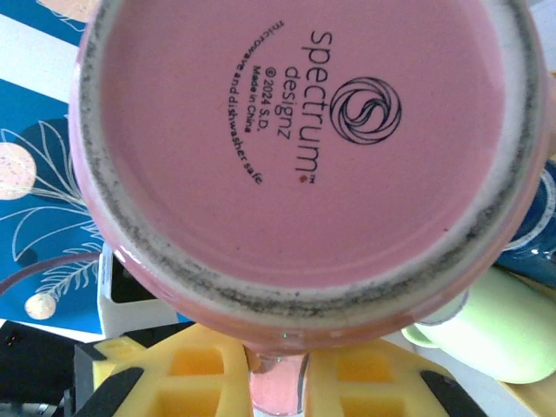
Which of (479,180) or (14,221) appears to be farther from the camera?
(14,221)

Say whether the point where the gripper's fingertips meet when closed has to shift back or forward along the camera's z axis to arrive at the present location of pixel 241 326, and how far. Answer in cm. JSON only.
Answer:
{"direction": "back", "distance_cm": 4.0}

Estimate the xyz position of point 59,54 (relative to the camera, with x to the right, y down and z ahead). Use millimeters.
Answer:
(-395, -281, 616)

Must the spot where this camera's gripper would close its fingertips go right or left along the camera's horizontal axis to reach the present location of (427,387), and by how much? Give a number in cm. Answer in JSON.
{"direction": "right", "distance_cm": 2.4}

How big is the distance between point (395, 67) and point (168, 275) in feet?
0.17

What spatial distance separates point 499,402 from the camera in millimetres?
287

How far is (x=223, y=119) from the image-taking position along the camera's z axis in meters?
0.06

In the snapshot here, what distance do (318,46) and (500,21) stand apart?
31 mm

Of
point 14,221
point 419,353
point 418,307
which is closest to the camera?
point 418,307

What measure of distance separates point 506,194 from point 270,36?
0.05 metres

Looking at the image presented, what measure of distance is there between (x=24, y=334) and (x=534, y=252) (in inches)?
14.05

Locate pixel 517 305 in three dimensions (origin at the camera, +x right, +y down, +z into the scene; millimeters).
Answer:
(170, 68, 238)

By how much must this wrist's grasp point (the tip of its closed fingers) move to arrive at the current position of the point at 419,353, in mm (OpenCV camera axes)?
(156, 126, 280)

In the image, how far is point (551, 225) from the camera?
21.5 centimetres

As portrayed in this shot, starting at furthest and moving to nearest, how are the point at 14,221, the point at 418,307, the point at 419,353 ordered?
the point at 14,221
the point at 419,353
the point at 418,307

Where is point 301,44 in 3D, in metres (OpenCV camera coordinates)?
(0.005, -0.030, 0.063)

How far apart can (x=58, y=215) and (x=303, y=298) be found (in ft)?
2.30

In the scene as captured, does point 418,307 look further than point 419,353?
No

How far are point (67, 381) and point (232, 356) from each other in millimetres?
238

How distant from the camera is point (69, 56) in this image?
0.62m

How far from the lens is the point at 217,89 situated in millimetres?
62

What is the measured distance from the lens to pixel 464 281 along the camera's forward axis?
0.181ft

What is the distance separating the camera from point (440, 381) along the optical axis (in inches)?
2.34

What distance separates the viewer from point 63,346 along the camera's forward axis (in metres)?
0.25

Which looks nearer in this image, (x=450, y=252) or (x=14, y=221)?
(x=450, y=252)

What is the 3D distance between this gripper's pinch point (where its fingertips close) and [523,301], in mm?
233

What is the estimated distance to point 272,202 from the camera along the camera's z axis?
5.8cm
